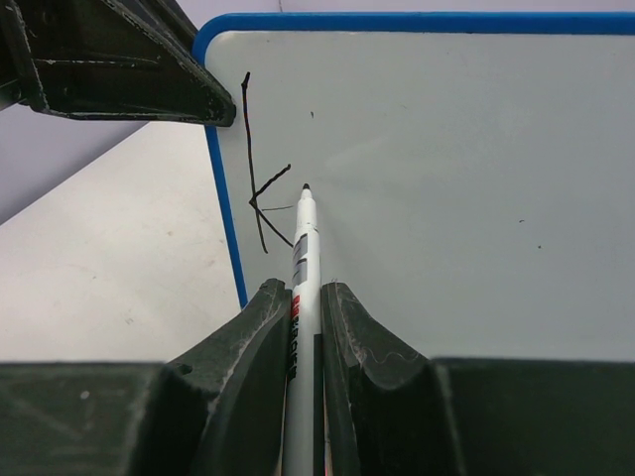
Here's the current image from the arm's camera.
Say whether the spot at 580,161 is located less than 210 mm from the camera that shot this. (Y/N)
Y.
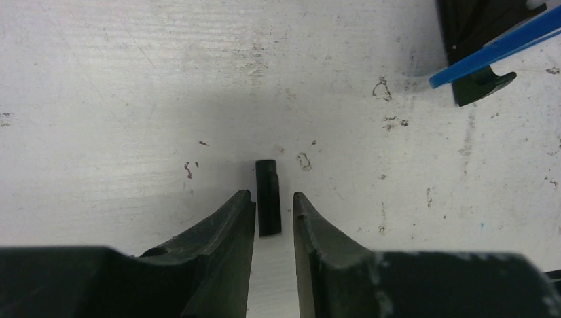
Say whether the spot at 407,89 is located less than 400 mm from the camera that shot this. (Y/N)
Y.
